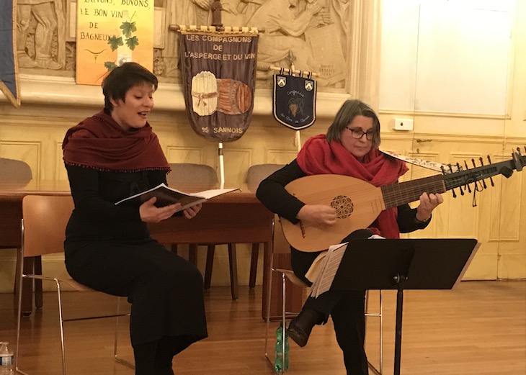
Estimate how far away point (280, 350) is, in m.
3.07
